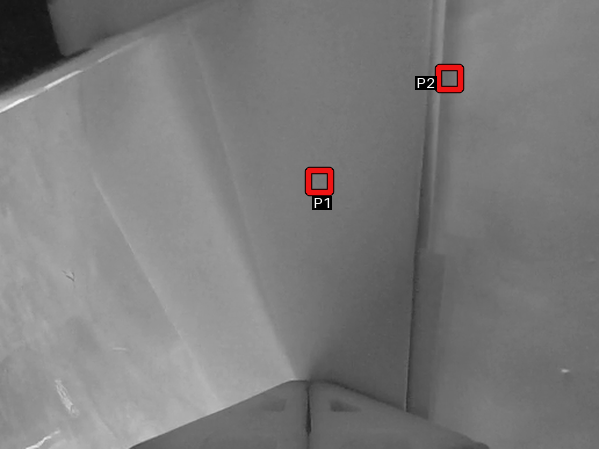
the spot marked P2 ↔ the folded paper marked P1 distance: 0.027 m
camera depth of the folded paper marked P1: 0.079 m
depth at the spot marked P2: 0.064 m
